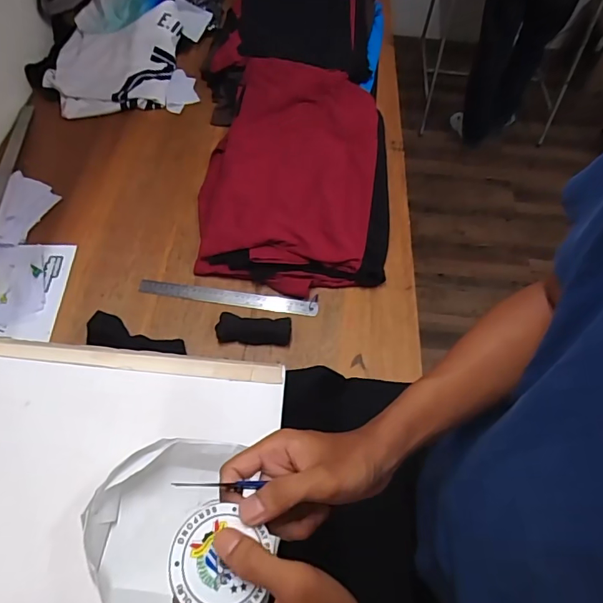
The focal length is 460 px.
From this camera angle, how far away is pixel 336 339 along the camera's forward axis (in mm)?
805

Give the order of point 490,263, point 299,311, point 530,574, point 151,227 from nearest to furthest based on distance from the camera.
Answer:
point 530,574 → point 299,311 → point 151,227 → point 490,263

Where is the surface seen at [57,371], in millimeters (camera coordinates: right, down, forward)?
(-302, 85, 569)

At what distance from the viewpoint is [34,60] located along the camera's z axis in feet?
3.651

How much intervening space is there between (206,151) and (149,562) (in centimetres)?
80.6

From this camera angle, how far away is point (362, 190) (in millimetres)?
977

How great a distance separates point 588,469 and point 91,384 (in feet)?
1.706

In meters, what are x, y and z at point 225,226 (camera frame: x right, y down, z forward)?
(-0.143, -0.144, 0.855)

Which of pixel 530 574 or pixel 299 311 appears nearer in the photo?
pixel 530 574

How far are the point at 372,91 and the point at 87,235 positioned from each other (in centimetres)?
77.5

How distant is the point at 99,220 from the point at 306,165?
1.425ft

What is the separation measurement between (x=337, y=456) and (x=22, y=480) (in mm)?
389

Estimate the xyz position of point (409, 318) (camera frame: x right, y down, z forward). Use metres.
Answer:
(0.197, 0.029, 0.834)

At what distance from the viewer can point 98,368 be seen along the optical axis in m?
0.576

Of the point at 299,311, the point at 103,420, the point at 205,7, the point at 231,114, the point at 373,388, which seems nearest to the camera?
the point at 103,420

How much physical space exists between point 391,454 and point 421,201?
71.95 inches

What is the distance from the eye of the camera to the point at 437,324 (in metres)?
1.728

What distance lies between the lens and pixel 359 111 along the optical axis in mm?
1068

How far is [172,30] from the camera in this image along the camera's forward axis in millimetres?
1129

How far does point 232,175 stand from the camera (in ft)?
3.061

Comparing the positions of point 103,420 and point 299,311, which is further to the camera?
point 299,311

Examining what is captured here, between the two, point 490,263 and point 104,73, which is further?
point 490,263

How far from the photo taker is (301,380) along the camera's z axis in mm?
705
